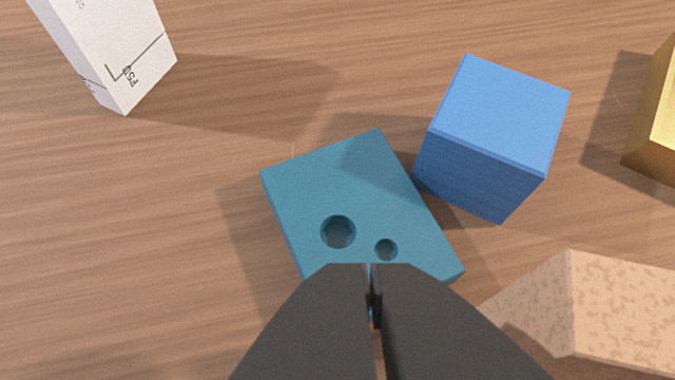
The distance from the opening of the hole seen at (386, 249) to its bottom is 0.6 cm.
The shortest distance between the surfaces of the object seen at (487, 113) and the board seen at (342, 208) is 0.4 cm.
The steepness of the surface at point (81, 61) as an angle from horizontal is 90 degrees.
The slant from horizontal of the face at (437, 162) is 90 degrees.
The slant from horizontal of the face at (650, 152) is 90 degrees.
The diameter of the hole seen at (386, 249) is 1.0 cm.
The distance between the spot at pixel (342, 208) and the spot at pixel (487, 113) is 7.1 cm.
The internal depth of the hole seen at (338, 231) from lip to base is 1.0 cm.
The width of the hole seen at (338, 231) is 1.5 cm.
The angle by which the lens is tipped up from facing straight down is 28 degrees.
